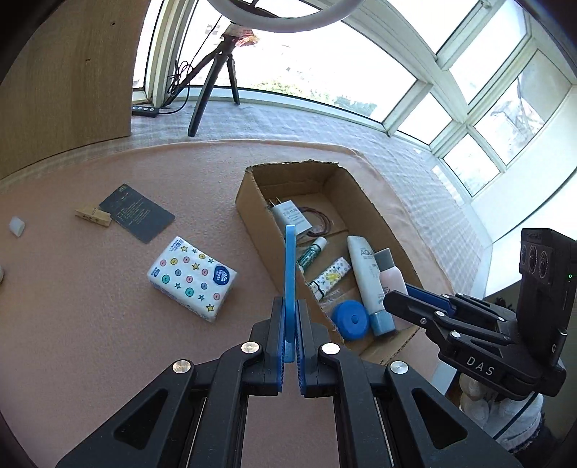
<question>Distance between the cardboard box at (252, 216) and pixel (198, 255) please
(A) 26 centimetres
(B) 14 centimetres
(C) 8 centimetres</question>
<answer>C</answer>
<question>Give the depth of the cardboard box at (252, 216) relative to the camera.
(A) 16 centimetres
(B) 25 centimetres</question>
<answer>B</answer>
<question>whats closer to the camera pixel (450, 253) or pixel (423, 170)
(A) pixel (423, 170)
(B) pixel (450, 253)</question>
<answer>B</answer>
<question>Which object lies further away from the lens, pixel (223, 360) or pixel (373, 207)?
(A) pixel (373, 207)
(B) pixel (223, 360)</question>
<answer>A</answer>
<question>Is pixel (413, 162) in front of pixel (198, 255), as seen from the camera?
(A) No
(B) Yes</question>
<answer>A</answer>
